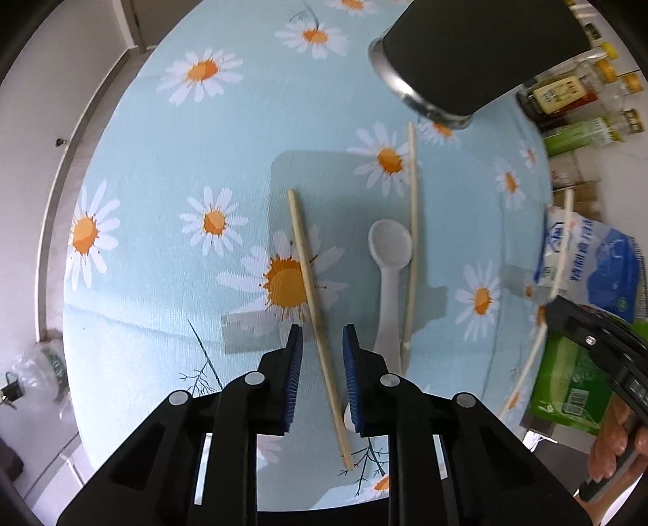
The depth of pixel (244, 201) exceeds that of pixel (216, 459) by 3.3 inches.
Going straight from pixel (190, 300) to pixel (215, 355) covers 1.3 inches.
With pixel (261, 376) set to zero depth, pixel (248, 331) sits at 1.9 inches.
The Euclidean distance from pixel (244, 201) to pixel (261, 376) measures 3.6 inches.
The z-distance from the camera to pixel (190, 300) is 4.7 inches.
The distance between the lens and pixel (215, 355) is 4.8 inches.
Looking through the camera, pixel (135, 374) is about 4.2 inches away.
